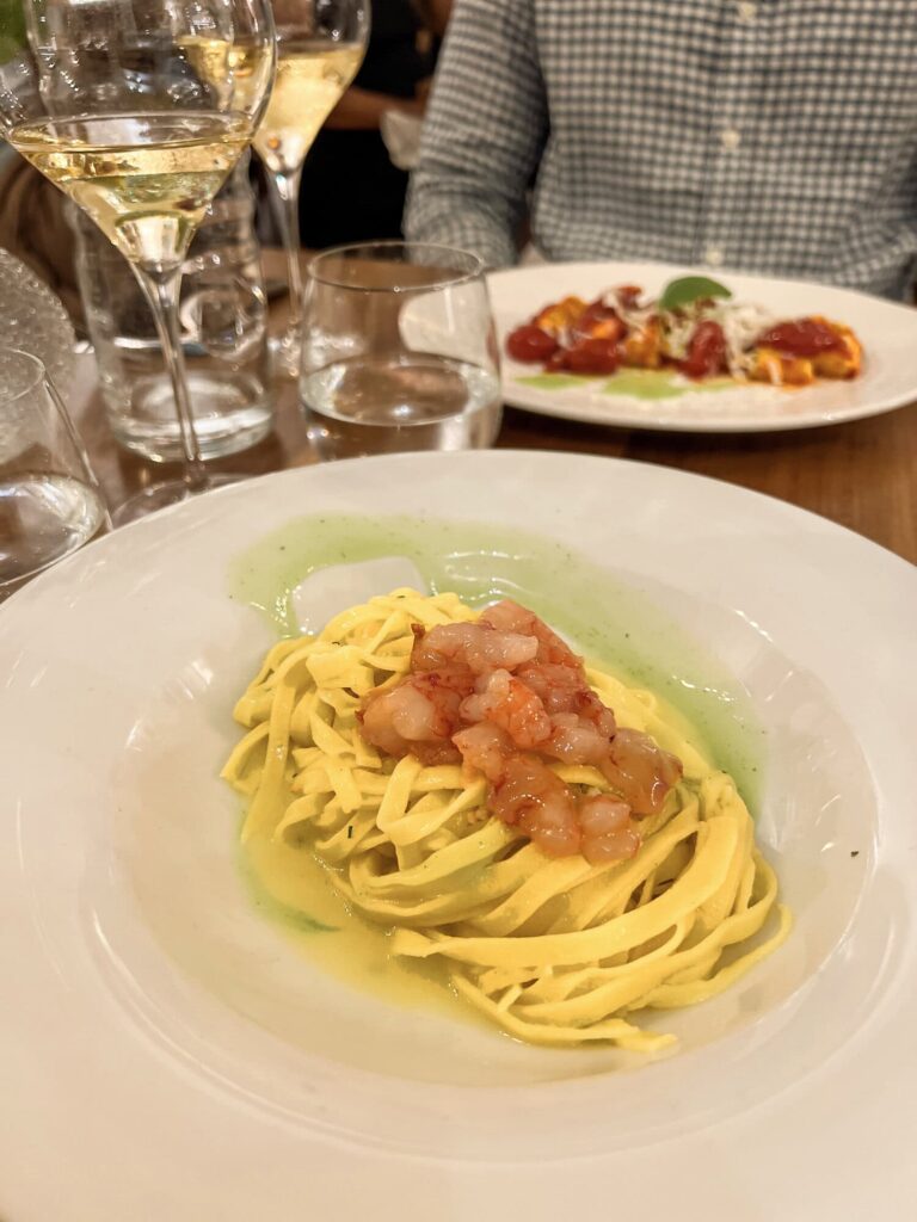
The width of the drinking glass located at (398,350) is 72 millimeters.
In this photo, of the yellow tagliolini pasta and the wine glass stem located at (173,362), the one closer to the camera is the yellow tagliolini pasta.
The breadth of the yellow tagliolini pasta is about 87 millimeters.
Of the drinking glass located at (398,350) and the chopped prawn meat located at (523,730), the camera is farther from the drinking glass.
